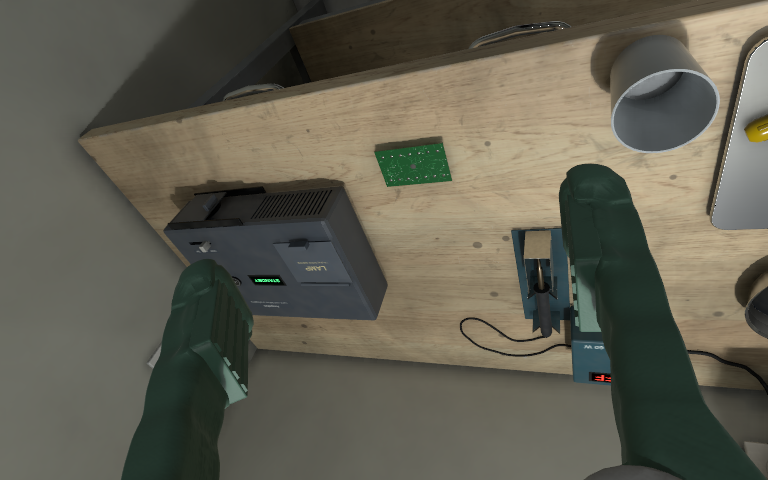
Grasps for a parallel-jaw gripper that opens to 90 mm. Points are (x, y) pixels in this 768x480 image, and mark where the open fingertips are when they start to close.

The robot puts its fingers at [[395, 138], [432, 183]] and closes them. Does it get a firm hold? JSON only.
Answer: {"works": true}

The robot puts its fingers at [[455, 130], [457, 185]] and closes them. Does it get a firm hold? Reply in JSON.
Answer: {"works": false, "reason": "slips"}

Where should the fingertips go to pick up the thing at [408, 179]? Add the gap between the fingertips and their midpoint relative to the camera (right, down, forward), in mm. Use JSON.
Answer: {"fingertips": [[407, 133], [417, 186]], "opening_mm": 81, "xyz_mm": [37, -102, 556]}

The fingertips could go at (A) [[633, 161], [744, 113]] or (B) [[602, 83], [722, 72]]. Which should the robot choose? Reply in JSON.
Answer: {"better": "B", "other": "slips"}

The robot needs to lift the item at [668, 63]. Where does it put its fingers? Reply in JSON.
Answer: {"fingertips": [[601, 118], [720, 71]]}

